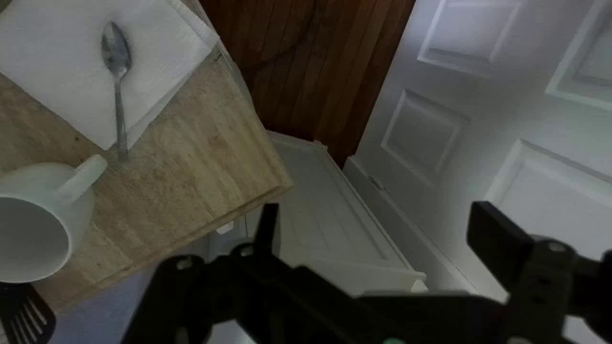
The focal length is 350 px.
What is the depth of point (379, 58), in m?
1.392
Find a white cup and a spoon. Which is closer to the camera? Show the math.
White cup: pixel (45, 190), depth: about 31.3 cm
Spoon: pixel (115, 48), depth: about 35.0 cm
Comparison: 31.3 < 35.0
Closer: white cup
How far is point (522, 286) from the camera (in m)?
0.090
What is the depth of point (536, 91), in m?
0.782
